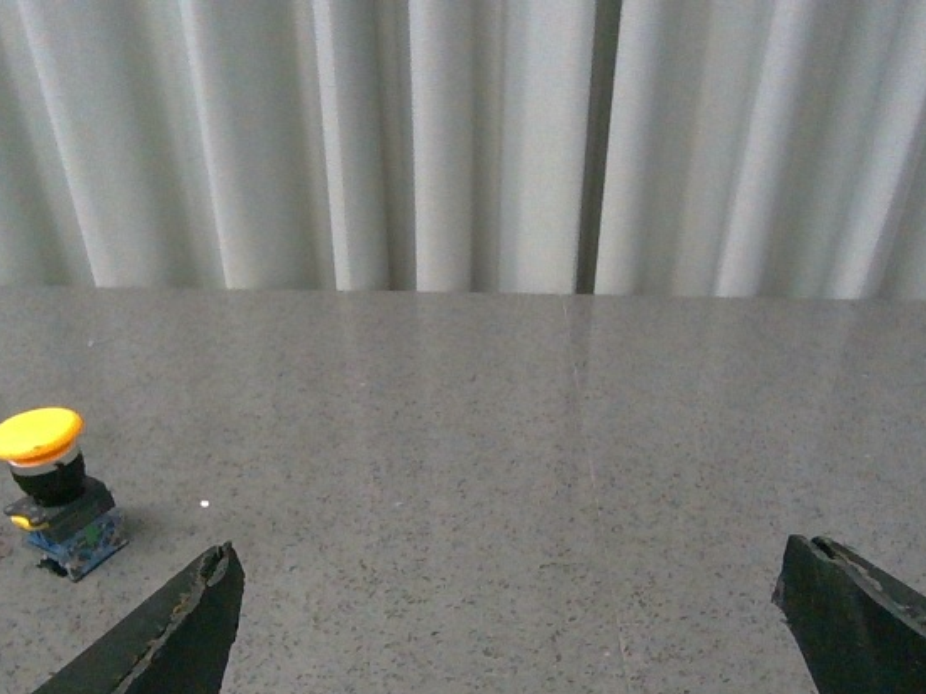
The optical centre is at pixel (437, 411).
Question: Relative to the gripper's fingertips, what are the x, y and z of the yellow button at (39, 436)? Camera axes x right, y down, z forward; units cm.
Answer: (-18.5, -1.1, 19.5)

